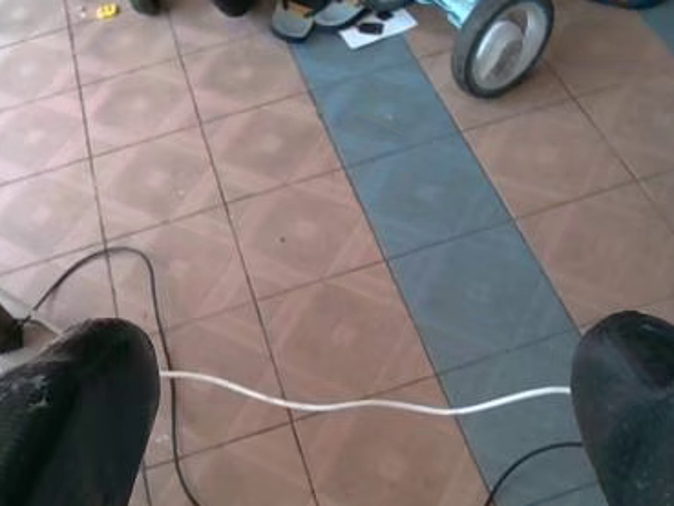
Prompt: Guess how far the spot at (203, 406) is from the lens. Use cm.
Response: 94.1 centimeters

Prompt: In three-dimensional space, how far apart are the spot at (547, 194) and the spot at (221, 470)? Use cm.
Response: 58.0 centimeters

Prompt: does the spot at (256, 19) exceed 190 centimeters in distance from the camera
Reply YES or NO.
Response: NO

Prompt: Which of the spot at (236, 21) and the spot at (221, 470) is at the greater distance from the camera?
Response: The spot at (236, 21)

